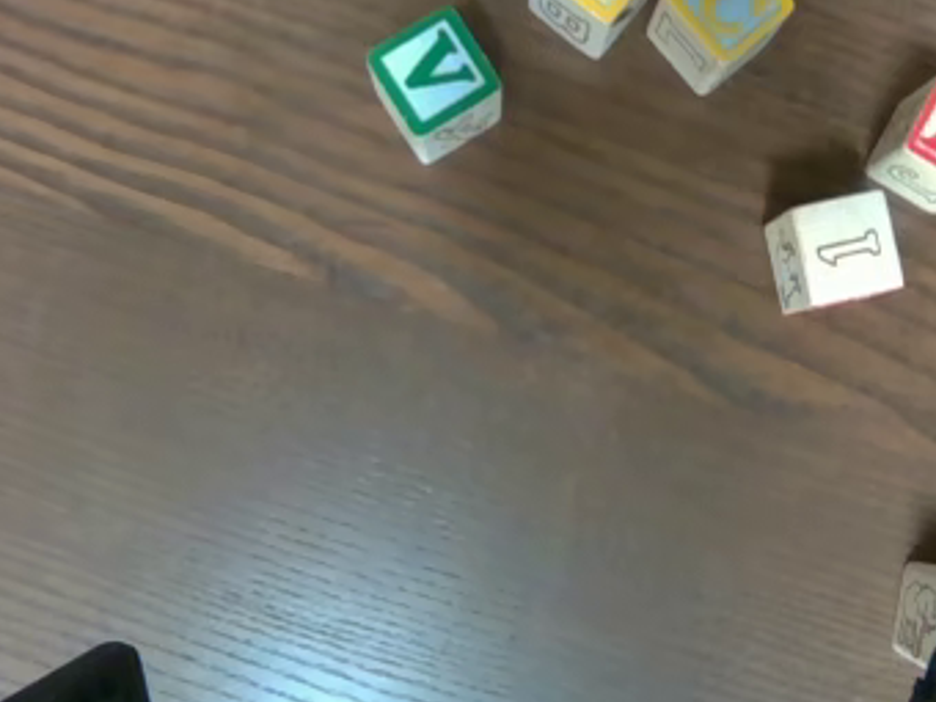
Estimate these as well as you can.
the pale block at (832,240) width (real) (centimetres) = 3.6
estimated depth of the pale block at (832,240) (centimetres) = 26.4
